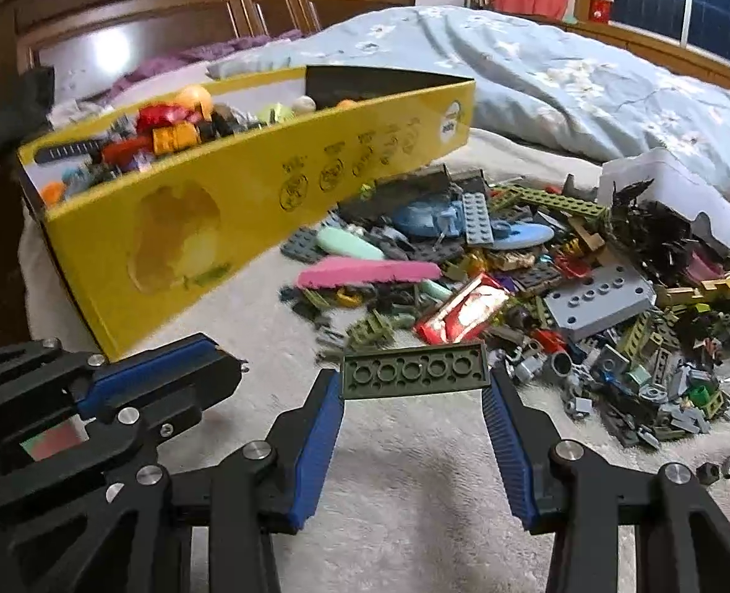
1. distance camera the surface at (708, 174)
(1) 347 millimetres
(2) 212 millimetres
1
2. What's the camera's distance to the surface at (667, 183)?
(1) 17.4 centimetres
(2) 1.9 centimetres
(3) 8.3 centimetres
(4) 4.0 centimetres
1
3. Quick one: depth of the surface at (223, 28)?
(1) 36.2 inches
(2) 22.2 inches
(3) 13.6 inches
1
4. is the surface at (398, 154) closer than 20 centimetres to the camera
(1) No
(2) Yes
1
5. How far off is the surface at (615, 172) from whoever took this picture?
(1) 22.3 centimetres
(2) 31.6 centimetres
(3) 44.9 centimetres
1
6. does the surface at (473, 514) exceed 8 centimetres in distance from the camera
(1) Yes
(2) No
1
